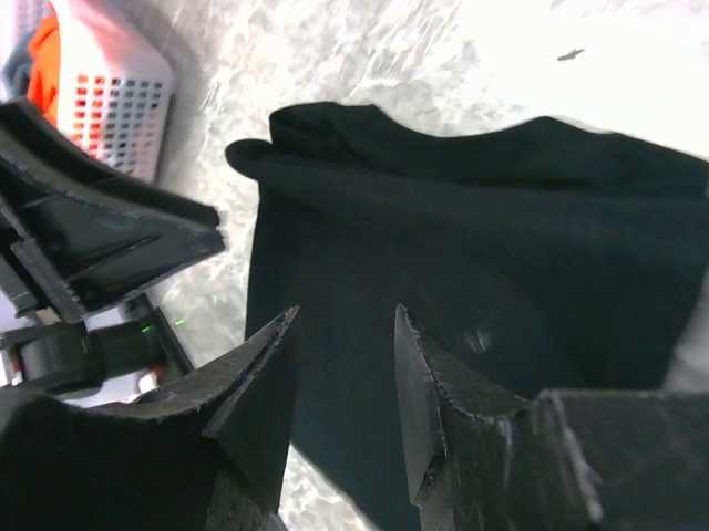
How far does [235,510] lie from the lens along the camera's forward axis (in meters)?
0.08

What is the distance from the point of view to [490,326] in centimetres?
22.5

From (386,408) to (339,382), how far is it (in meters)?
0.04

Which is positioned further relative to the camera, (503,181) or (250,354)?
(503,181)

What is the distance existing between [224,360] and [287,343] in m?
0.03

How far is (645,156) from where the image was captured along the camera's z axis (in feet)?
0.56

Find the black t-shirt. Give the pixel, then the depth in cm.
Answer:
(487,243), 21.7 cm

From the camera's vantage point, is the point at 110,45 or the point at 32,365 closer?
the point at 110,45

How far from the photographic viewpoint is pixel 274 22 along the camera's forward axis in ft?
1.05

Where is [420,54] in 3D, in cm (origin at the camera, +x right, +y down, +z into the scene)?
(3.1, -11.5, 23.8)

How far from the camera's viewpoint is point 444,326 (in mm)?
243

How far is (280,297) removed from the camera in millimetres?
345

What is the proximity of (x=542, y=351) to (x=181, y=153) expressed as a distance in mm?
394

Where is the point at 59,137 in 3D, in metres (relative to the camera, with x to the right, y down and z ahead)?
(-0.163, -0.067, 0.230)

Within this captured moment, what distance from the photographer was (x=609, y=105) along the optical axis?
0.585 feet

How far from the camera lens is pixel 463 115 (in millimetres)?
224

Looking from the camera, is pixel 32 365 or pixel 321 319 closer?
pixel 321 319

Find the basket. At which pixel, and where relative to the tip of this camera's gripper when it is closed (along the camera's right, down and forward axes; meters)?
[116,100], offset (-0.221, -0.168, 0.245)

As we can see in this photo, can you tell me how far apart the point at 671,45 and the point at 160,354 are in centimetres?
54.5
